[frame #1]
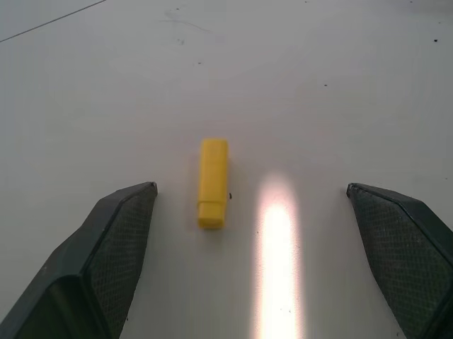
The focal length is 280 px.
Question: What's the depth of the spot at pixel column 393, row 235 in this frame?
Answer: roughly 74 mm

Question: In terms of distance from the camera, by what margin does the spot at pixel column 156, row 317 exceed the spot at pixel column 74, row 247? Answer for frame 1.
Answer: roughly 24 mm

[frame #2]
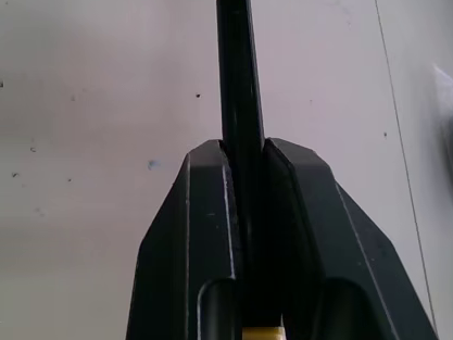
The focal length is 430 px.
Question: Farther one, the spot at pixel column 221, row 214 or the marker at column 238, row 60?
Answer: the marker at column 238, row 60

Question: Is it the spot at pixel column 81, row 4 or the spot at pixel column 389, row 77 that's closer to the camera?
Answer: the spot at pixel column 81, row 4

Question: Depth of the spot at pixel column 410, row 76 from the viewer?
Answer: roughly 350 mm

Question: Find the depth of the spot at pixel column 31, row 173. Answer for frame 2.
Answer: roughly 133 mm

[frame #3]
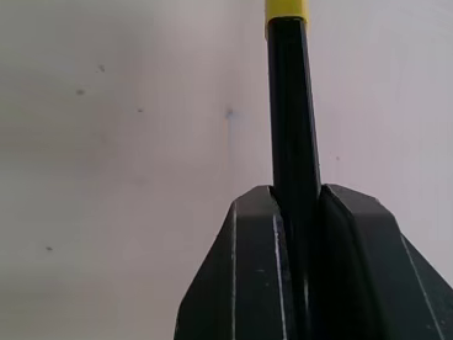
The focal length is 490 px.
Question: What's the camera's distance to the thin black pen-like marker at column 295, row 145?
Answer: roughly 97 mm

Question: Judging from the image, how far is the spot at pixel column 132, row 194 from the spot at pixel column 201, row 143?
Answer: roughly 31 mm

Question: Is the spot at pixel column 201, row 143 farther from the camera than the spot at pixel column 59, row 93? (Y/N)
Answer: Y

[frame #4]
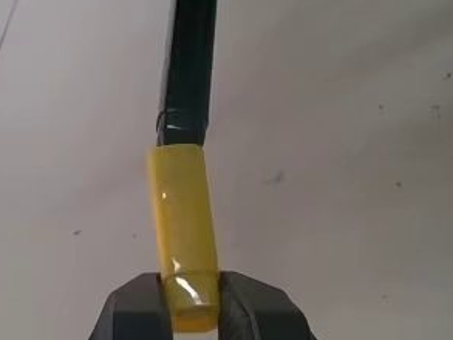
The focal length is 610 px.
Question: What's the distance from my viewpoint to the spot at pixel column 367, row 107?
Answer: roughly 180 mm

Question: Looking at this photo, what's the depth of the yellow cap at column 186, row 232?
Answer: roughly 100 mm

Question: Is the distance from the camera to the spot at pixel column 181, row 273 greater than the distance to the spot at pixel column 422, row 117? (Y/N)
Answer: N

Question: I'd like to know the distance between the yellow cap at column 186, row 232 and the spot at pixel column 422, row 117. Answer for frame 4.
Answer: roughly 90 mm

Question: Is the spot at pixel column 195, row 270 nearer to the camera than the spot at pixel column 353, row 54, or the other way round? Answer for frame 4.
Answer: the spot at pixel column 195, row 270

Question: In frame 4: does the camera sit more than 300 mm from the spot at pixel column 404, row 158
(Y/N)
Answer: N

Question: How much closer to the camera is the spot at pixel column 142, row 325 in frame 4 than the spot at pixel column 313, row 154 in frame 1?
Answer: 40 mm

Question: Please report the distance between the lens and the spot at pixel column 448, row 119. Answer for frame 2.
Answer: roughly 381 mm

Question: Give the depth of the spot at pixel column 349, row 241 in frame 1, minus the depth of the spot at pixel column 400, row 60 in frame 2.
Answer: -243 mm

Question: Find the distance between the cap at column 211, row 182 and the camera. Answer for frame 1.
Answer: roughly 98 mm

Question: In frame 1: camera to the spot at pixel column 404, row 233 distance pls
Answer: roughly 70 mm

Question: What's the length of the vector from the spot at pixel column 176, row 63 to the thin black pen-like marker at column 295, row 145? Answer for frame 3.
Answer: roughly 72 mm

